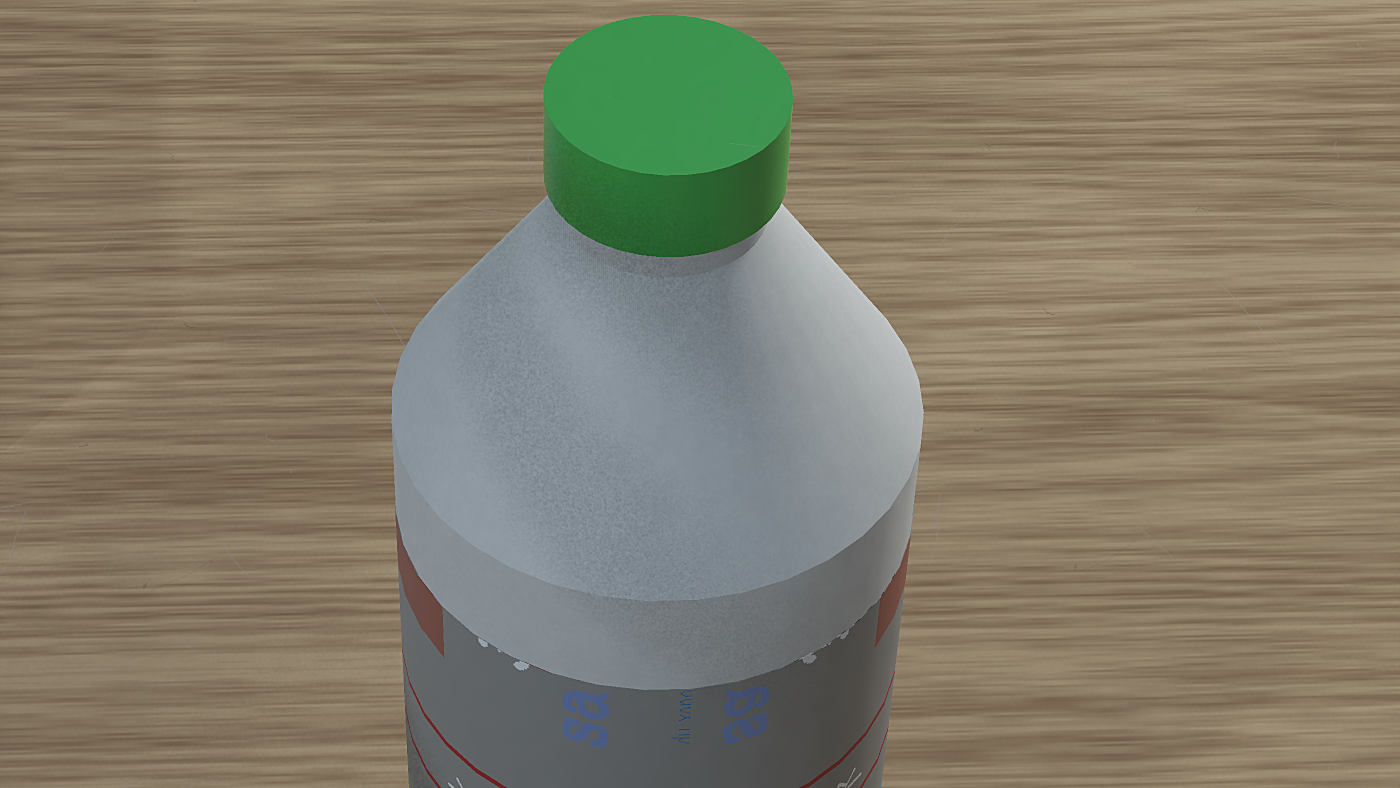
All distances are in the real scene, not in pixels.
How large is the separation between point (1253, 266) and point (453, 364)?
0.256 metres

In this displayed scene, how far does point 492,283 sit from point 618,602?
44mm

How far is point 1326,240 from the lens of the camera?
2.075 ft

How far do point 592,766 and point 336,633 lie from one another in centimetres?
13.7

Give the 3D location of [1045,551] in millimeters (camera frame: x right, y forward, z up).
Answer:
(61, 572, -28)

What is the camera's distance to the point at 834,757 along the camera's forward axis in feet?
1.444

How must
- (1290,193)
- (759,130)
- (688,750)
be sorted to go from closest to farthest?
1. (759,130)
2. (688,750)
3. (1290,193)

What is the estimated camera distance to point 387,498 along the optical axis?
1.889ft

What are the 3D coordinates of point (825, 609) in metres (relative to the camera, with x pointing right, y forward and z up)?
(0.016, 0.414, -0.028)

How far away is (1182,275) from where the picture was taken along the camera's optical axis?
624mm

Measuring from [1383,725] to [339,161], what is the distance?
23.2 centimetres

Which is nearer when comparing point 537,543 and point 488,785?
point 537,543

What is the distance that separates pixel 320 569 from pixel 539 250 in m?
0.175

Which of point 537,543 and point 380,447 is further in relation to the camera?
point 380,447

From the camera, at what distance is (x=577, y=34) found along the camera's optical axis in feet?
2.197

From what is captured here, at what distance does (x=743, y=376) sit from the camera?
39.8cm

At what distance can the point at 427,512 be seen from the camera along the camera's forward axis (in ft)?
1.355

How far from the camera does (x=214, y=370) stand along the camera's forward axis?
1.958ft

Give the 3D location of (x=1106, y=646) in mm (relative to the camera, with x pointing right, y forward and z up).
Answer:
(70, 557, -43)

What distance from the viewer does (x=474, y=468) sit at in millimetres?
406

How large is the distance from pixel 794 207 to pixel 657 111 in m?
0.249

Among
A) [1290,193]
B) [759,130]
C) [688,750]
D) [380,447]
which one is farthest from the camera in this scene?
[1290,193]

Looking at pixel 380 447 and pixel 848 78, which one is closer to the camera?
pixel 380 447
